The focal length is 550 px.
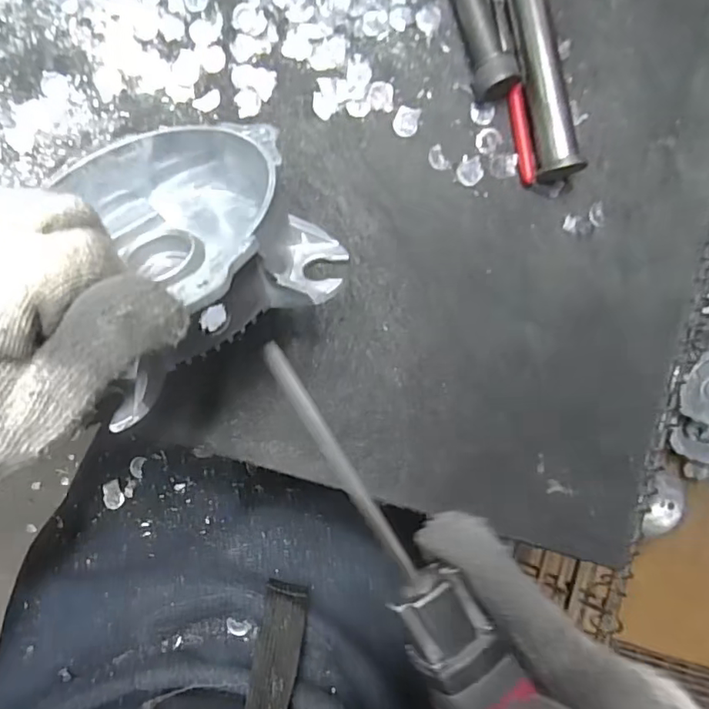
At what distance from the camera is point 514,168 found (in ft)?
1.178

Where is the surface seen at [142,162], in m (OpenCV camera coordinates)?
(-0.111, -0.097, 0.275)

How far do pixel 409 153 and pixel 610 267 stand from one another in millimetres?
139

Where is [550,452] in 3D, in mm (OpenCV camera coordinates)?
(110, 60, 343)

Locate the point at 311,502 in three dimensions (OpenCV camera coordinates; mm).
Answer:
(-34, 108, 384)

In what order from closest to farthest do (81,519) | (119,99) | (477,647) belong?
(477,647) → (119,99) → (81,519)

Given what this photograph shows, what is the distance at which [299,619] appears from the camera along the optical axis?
301mm

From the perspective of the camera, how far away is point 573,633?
7.43 inches

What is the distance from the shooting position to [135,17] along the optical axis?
316 millimetres

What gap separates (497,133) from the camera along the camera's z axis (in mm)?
361

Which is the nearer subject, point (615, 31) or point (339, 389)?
point (339, 389)

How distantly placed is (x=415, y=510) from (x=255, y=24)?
0.297 meters

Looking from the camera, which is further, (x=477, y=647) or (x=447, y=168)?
(x=447, y=168)

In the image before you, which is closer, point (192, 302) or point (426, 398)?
point (192, 302)

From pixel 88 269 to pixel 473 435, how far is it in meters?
0.237

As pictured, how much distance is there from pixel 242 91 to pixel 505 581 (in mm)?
291

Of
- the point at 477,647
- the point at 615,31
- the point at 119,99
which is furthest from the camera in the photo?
the point at 615,31

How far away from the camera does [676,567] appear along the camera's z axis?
1.108 m

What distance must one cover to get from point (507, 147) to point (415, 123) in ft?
0.189

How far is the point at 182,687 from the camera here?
0.284 metres

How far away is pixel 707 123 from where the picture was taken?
39.3 centimetres

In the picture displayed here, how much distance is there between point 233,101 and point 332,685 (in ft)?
1.184

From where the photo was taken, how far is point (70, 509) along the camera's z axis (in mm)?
348
